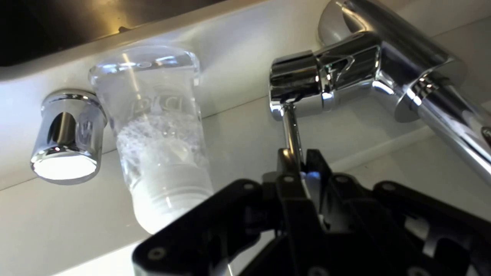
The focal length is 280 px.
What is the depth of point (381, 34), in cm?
20.6
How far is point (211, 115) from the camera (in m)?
0.29
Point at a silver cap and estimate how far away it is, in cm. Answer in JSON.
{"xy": [65, 159], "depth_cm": 19.0}
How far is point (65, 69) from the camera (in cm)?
20.4
